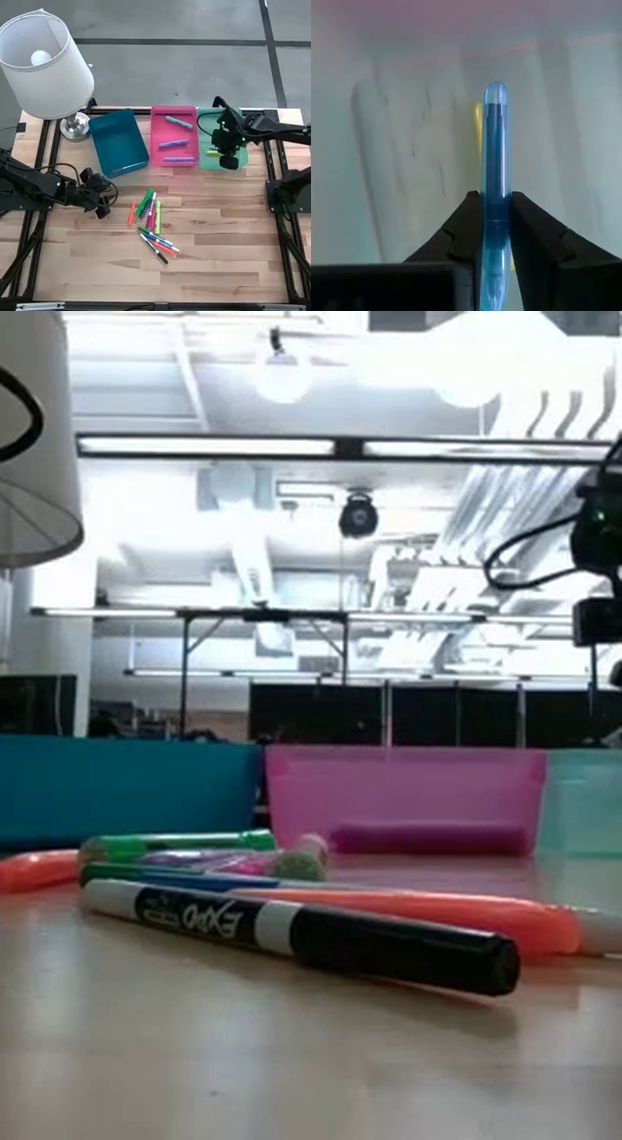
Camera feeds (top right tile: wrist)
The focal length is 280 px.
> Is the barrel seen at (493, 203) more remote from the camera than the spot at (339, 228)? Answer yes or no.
No
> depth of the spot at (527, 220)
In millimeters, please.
79 mm
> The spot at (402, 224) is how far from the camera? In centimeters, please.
15.1 cm
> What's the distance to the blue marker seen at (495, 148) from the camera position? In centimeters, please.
10.3 cm
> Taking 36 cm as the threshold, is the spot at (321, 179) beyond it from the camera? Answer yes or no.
No
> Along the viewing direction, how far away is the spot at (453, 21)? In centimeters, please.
15.0 cm
